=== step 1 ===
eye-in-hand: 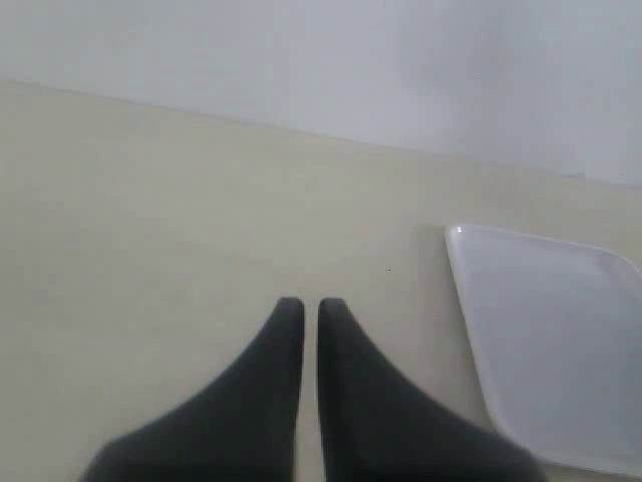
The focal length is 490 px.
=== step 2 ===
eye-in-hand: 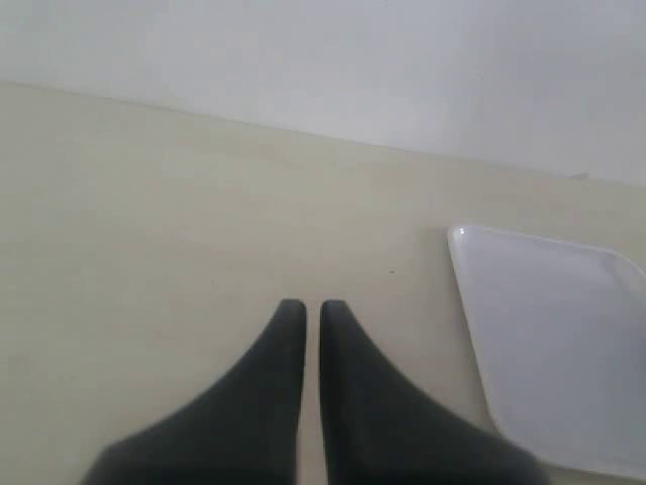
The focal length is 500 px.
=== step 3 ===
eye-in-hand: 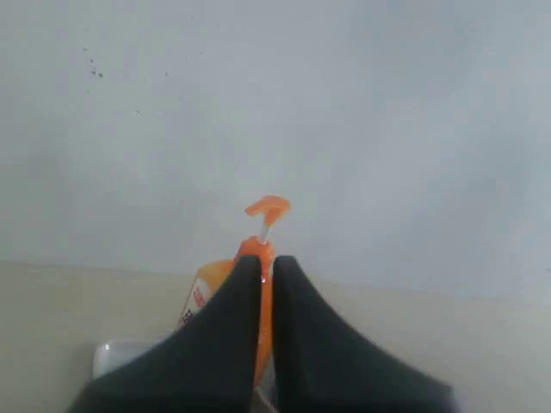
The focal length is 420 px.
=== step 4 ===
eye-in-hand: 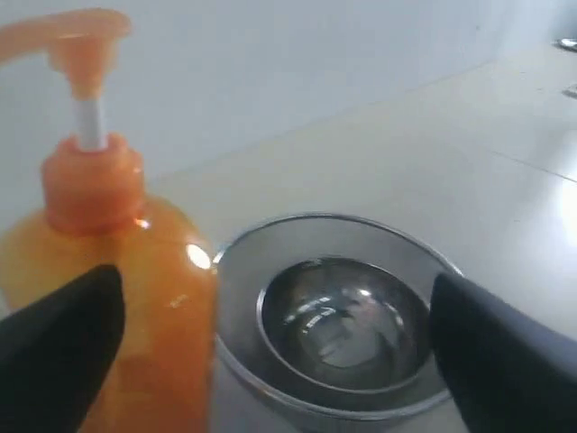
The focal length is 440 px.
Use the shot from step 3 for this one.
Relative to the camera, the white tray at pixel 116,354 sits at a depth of 58.5cm.
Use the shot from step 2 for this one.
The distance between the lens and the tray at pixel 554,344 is 38.7cm.
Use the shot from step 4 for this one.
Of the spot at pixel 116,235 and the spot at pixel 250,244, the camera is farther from the spot at pixel 250,244.
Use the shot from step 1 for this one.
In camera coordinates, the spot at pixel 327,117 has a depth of 59.5cm.
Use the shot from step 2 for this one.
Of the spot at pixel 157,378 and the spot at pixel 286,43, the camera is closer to the spot at pixel 157,378.
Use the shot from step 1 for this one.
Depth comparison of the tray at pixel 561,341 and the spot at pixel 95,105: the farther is the spot at pixel 95,105.
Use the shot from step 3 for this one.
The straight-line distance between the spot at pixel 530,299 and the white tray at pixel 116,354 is 108.5cm.
